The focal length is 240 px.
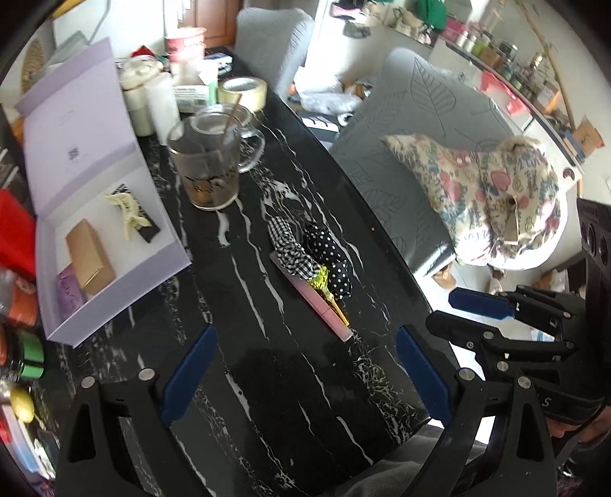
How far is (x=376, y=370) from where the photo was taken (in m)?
0.248

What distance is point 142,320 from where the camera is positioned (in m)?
0.224

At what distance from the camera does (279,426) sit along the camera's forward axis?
206 mm

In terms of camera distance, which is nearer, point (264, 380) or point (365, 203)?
point (264, 380)

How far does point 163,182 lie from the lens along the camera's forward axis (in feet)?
1.001

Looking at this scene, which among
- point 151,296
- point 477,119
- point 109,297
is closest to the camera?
point 109,297

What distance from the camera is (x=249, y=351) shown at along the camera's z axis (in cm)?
23.6

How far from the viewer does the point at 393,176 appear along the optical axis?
451 millimetres

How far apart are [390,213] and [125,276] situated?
476 millimetres

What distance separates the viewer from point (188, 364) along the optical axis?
3.08 inches

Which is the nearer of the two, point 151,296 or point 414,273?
point 151,296

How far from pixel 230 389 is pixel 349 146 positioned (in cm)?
54.6

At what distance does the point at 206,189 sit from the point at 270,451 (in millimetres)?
308

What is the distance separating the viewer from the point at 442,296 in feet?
3.759

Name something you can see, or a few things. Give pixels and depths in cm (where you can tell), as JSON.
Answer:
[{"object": "yellow-green clip", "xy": [325, 283], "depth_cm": 26.4}, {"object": "checked scrunchie", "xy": [290, 249], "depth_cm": 25.0}, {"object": "tape roll", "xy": [243, 92]}, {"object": "black marble table", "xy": [267, 382], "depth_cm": 22.5}, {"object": "glass mug", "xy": [214, 161]}, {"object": "grey chair", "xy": [396, 108], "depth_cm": 40.3}]

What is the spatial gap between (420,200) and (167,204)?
1.465 ft

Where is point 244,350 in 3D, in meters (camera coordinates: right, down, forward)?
(-0.065, 0.100, 0.235)

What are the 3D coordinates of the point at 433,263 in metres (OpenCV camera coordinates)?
(0.262, 0.010, 0.424)
